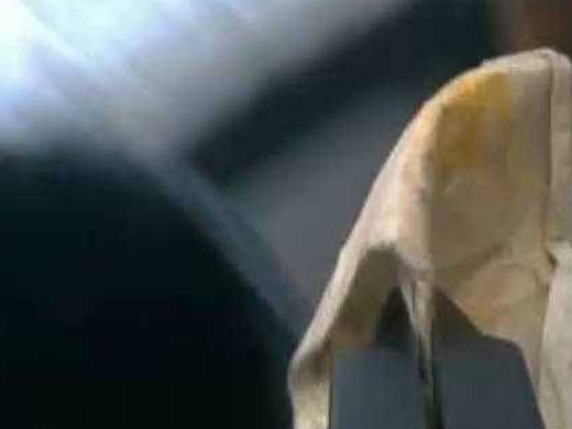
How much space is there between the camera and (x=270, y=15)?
0.871m

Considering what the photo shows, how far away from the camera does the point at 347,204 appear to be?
39.41 inches

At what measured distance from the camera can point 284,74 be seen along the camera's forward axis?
3.016 ft

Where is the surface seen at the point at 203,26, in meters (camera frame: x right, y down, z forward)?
(-0.094, -0.167, 0.825)

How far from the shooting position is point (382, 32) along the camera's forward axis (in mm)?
1016

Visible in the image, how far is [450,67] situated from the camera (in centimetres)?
111.7

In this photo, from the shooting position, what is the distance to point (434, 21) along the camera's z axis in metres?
1.076

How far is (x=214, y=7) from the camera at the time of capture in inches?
32.64

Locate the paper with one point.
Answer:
(484, 180)

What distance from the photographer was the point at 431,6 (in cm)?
106.7

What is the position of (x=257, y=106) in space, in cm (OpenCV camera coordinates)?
(-3.5, -10.7, 90.7)
